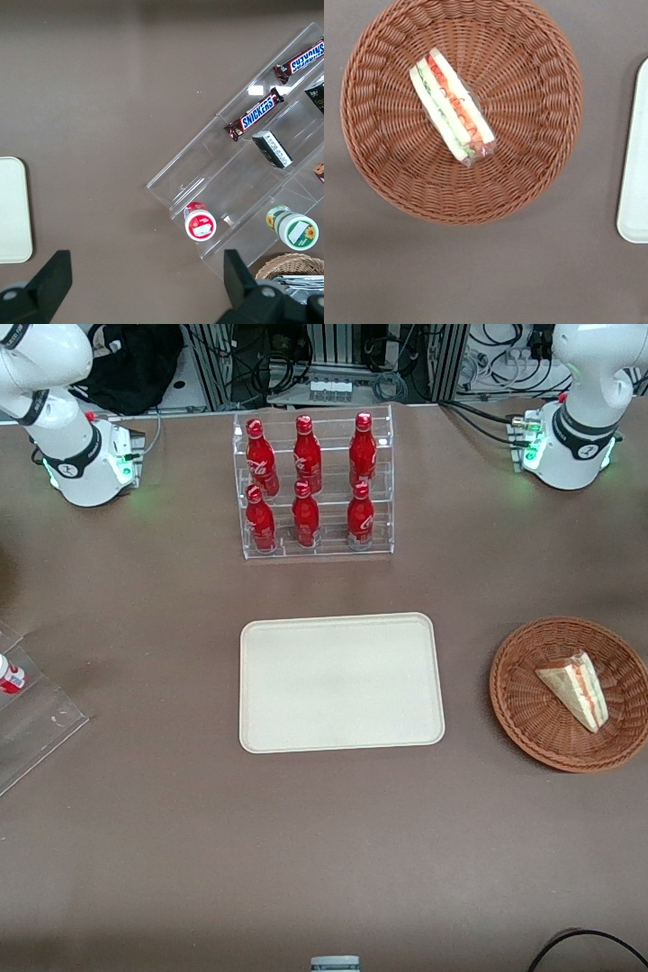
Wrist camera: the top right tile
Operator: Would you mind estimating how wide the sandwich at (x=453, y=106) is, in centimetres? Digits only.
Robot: 5.1
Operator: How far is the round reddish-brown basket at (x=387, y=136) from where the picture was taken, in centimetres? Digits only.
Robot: 57.2
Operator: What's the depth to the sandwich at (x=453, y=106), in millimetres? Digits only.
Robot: 477
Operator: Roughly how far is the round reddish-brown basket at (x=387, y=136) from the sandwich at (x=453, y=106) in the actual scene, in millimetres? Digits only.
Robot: 128
